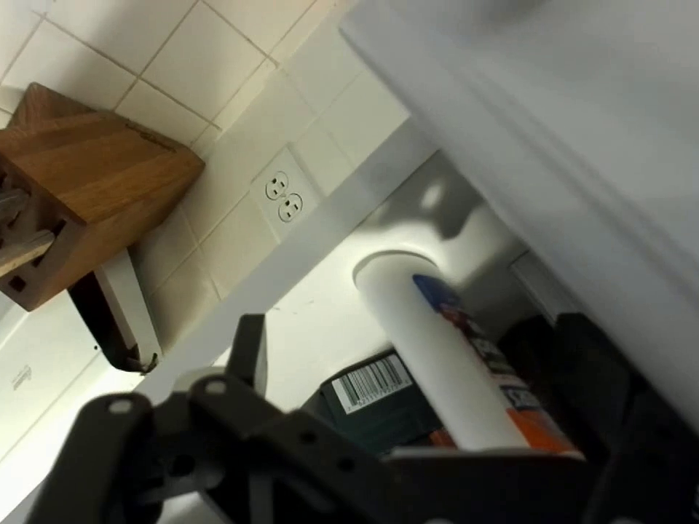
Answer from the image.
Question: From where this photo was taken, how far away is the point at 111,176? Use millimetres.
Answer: 510 mm

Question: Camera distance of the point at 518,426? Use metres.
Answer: 0.158 m

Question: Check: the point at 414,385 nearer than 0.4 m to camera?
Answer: yes

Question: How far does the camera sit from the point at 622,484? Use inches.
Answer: 3.2 in

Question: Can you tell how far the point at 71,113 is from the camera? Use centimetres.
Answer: 55.7 cm

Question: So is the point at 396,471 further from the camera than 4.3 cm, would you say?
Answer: yes

